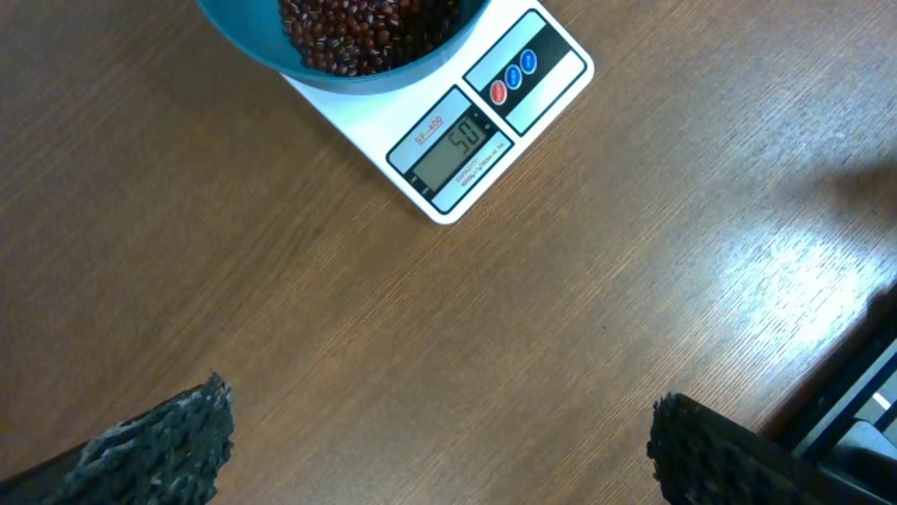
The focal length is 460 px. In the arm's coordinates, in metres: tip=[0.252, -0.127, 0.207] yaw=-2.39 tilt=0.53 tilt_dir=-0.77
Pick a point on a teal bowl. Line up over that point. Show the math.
Teal bowl: pixel (244, 20)
Where the gripper would land: (455, 325)
Offset right in the picture: about -0.118 m
Offset up in the picture: about 0.172 m
Picture right, in the arm's axes = (cos(yaw), sin(yaw)) = (cos(-2.39), sin(-2.39)) = (-0.731, -0.683)
Picture up, in the arm's axes = (-sin(yaw), cos(yaw)) = (0.683, -0.731)
Move = offset right * picture right + offset up * picture up = -0.118 * (-0.731, -0.683) + 0.172 * (0.683, -0.731) = (0.204, -0.045) m
New position = tip + move = (0.252, -0.127) + (0.204, -0.045) = (0.456, -0.172) m
Distance to move = sqrt(0.204^2 + (-0.045)^2) = 0.209 m
Lined up before the move (within 0.02 m)? 0.209 >= 0.02, so no
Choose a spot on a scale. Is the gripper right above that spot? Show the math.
Scale: pixel (443, 132)
Where the gripper would land: (455, 325)
Offset right in the picture: about -0.009 m
Offset up in the picture: about 0.128 m
Picture right, in the arm's axes = (cos(yaw), sin(yaw)) = (cos(-2.39), sin(-2.39)) = (-0.731, -0.683)
Picture up, in the arm's axes = (-sin(yaw), cos(yaw)) = (0.683, -0.731)
Move = offset right * picture right + offset up * picture up = -0.009 * (-0.731, -0.683) + 0.128 * (0.683, -0.731) = (0.094, -0.087) m
New position = tip + move = (0.252, -0.127) + (0.094, -0.087) = (0.346, -0.214) m
Distance to move = sqrt(0.094^2 + (-0.087)^2) = 0.128 m
Lined up (within 0.02 m)? 0.128 >= 0.02, so no
